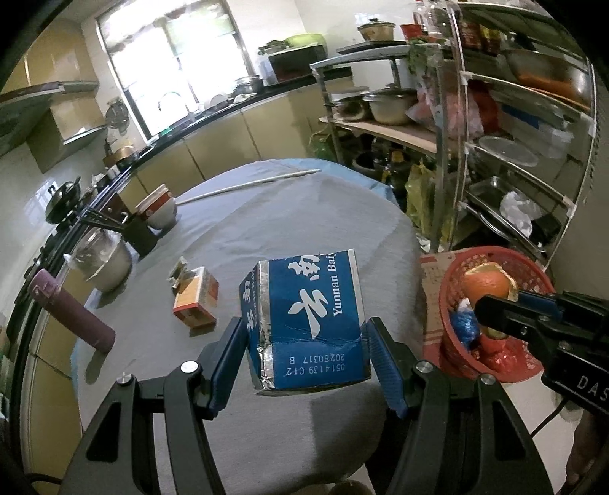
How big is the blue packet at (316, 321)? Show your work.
Actual span ≈ 5.9 cm
Opposite edges: (248, 331), (364, 315)
Span in the image = √((364 - 248)² + (331 - 315)²) = 117 px
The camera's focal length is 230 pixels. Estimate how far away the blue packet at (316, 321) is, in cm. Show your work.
Distance = focal length · actual span / span in the image = 230 · 5.9 / 117 = 11.6 cm
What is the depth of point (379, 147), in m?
0.987
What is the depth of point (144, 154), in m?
1.244
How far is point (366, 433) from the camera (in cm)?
19.0
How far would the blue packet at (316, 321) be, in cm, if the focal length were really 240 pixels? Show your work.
Distance = focal length · actual span / span in the image = 240 · 5.9 / 117 = 12.1 cm
